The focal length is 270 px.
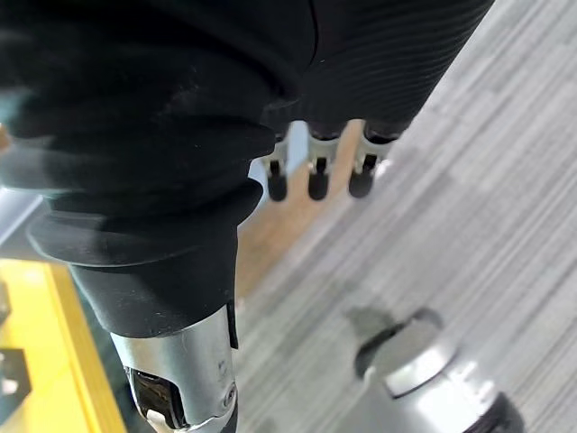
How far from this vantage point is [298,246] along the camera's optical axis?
64.5 cm

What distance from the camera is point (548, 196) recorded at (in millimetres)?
496

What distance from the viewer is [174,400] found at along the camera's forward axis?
0.076 metres

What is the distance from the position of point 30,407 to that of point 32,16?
71.1cm

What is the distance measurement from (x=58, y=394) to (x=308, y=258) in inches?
20.94

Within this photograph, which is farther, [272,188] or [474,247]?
[474,247]

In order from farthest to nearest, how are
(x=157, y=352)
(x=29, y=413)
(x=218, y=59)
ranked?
(x=29, y=413) > (x=157, y=352) > (x=218, y=59)

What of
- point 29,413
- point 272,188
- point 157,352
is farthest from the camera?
point 29,413

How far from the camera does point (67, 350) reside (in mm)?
503

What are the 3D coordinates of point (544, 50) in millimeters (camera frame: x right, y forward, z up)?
(583, 579, 394)

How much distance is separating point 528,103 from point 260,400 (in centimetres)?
84.0

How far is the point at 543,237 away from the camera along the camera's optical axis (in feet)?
1.575

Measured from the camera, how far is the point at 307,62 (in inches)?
2.37

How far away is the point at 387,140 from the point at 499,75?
696 mm

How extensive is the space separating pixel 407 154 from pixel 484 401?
0.535 m

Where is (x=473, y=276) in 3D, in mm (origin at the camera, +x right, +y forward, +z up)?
(356, 501, -88)

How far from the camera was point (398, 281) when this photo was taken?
54.4 cm

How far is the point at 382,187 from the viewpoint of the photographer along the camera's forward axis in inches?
24.20

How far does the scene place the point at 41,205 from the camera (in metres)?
0.220

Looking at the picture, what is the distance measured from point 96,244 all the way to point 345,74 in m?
0.067

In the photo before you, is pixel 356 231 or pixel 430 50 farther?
pixel 356 231

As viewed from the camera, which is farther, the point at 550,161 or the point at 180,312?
the point at 550,161

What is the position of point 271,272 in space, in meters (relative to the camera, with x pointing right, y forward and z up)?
(-0.021, 0.651, -0.106)
